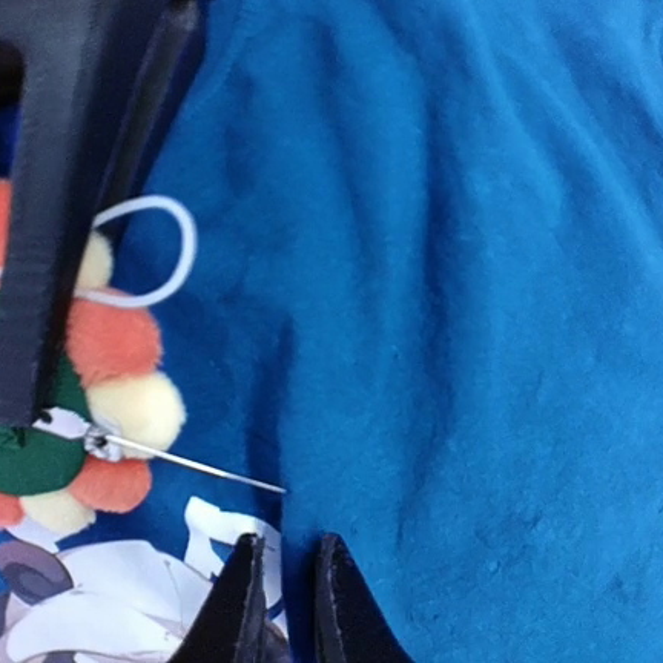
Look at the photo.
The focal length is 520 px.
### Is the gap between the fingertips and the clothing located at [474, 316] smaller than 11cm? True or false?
True.

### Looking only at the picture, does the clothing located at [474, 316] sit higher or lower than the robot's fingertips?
Higher.

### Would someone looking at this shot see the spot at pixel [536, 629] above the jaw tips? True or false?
False.

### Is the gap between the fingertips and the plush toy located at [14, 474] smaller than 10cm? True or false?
True.

